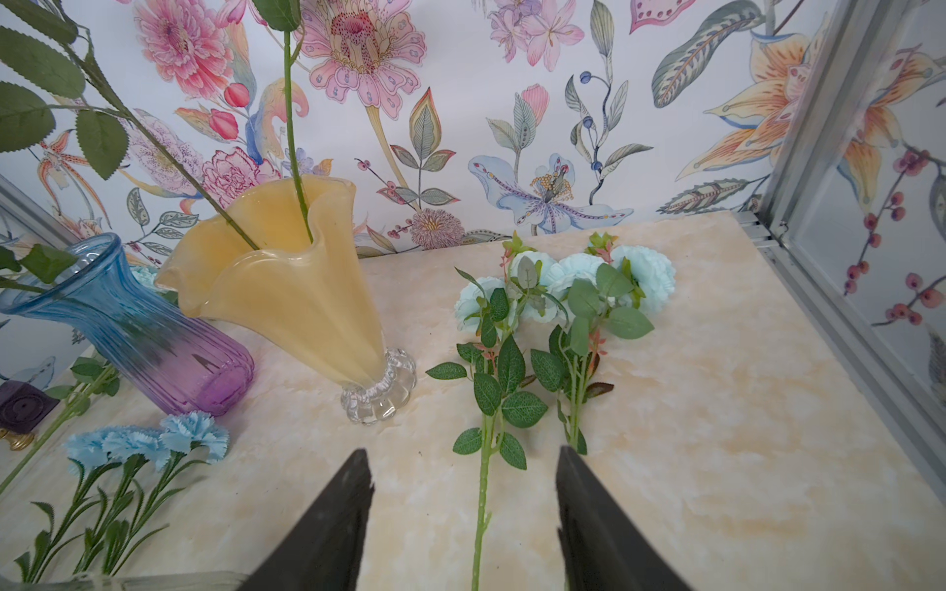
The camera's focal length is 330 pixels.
Query: Are the gripper fingertips closer than 0.31 metres to the yellow vase located at (290,290)? Write 1 for yes and 0 for no.
Result: 1
Query: Is 0.2 metres more than the distance from the fingertips to the stem located at (287,35)? Write 1 for yes and 0 for no.
Result: 0
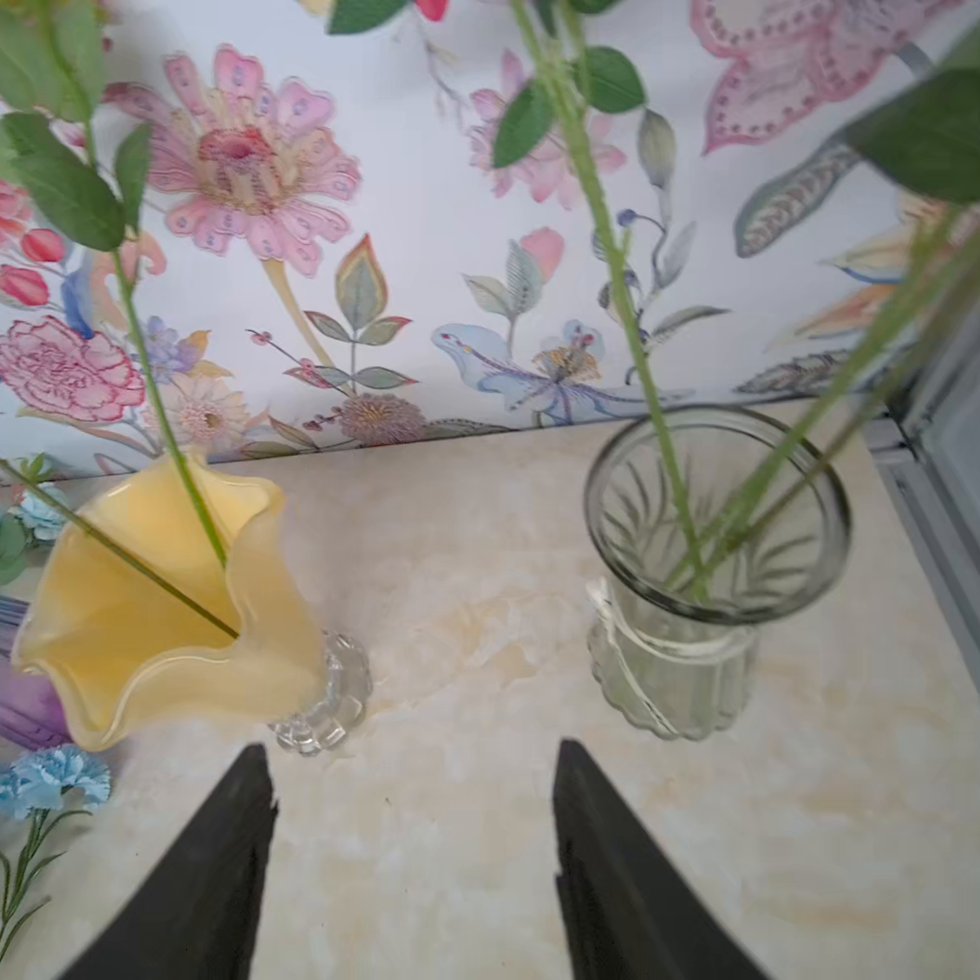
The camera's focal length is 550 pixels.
Query: Are the gripper fingertips closer than 0.076 metres to the yellow vase located at (163,668)? Write 1 for yes and 0 for no.
Result: 0
Query: Is 0.5 metres more than the distance from the fingertips to the stem located at (273,263)? Write 1 for yes and 0 for no.
Result: 1
